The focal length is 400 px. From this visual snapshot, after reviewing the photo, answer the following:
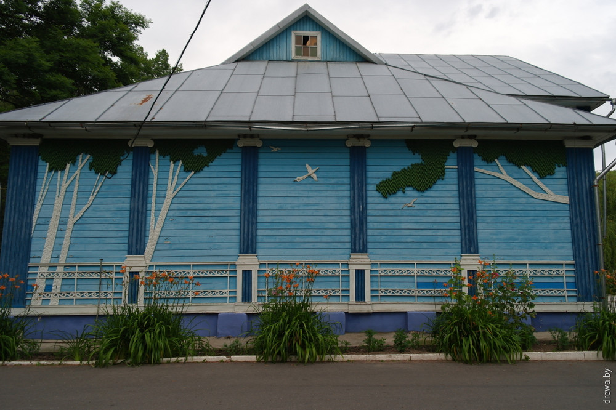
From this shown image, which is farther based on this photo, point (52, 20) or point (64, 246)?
point (52, 20)

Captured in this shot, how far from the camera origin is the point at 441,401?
4.24m

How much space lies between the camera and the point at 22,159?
7.31 metres

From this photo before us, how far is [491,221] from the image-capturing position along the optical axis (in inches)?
292

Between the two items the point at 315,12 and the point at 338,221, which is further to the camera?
the point at 315,12

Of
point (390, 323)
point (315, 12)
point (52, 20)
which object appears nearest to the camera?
point (390, 323)

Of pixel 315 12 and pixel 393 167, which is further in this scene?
pixel 315 12

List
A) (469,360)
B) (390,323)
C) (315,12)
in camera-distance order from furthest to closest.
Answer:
1. (315,12)
2. (390,323)
3. (469,360)

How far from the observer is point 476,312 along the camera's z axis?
5.64 meters

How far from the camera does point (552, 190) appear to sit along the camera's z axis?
7.50m

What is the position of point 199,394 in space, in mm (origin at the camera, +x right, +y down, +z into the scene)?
(-1206, 2101, 4414)

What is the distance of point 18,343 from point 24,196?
2.84 metres

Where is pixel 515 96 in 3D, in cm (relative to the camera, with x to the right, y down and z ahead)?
(501, -262, 959)

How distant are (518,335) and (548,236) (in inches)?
100

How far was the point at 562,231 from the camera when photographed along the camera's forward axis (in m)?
7.38

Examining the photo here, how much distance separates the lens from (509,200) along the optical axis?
24.6ft

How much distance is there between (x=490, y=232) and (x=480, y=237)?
0.72 feet

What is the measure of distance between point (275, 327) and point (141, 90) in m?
5.96

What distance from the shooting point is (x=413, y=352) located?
19.4 ft

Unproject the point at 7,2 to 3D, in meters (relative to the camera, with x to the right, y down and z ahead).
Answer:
(-10.84, -7.31, 14.34)

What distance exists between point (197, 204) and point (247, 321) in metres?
2.33

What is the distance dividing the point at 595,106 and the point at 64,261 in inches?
492

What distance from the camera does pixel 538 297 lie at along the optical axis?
7.18 m
